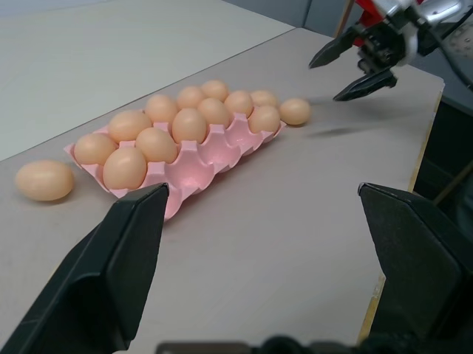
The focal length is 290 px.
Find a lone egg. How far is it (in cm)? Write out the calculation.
Position in the image: (44, 181)
Edge pixels: (44, 160), (44, 200)
Apparent size = 200 - 160 = 40 px
Real size ~ 3.7 cm
Depth = focal length * real size / apparent size = 290 * 3.7 / 40 = 26.8 cm
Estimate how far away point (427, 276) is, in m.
0.069
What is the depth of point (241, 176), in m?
0.338
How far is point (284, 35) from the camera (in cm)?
72.2
